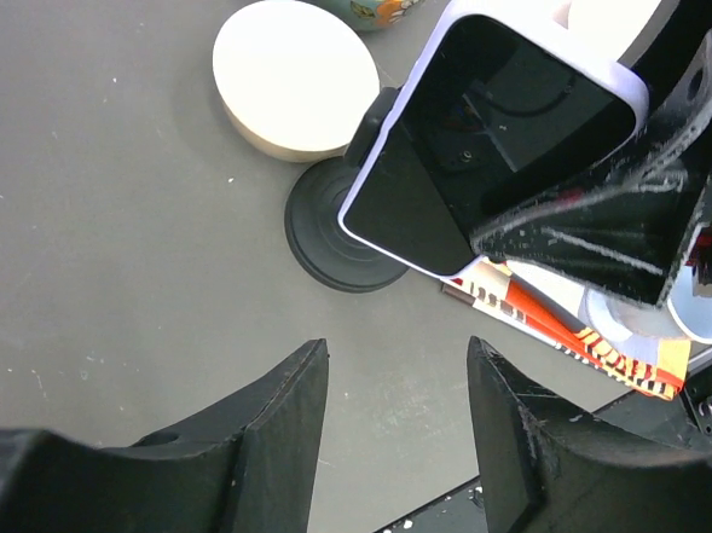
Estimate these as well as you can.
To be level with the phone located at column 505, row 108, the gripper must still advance 0.063 m.
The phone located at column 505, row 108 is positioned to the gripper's right.
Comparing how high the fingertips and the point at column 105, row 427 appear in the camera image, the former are higher.
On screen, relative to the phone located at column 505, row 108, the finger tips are lower.
